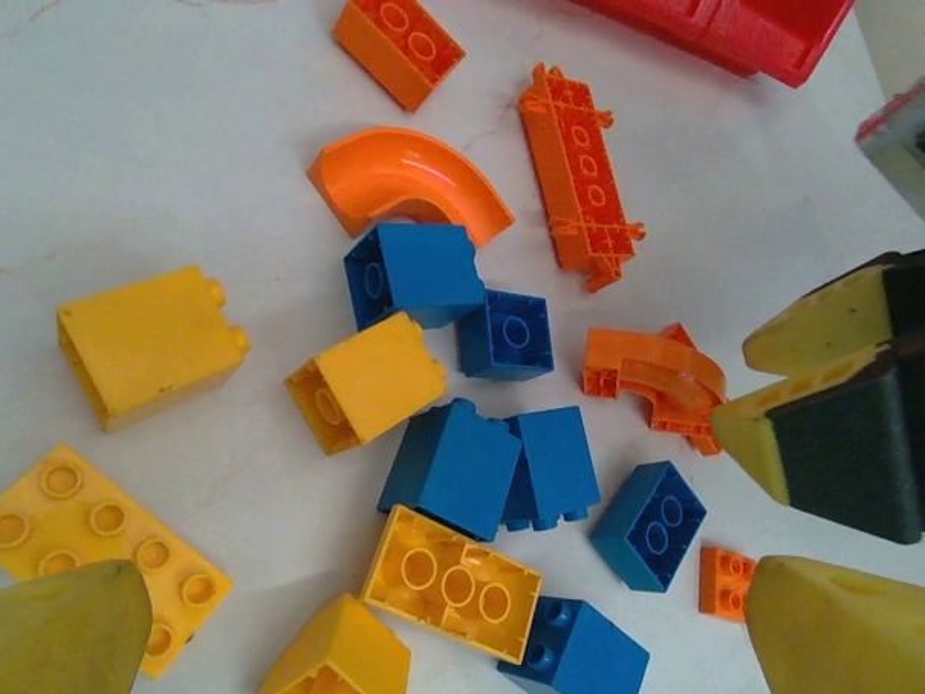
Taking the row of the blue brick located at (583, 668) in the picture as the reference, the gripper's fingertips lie above it.
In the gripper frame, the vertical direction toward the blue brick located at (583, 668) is down.
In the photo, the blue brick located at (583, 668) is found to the right of the gripper.
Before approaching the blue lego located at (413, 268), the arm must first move 1.1 cm left and 1.1 cm up.
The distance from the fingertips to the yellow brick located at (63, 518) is 12.1 cm.
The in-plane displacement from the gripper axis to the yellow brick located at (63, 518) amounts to 10.2 cm left and 3.4 cm down.
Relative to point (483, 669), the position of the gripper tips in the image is higher.
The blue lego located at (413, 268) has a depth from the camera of 21.2 cm.
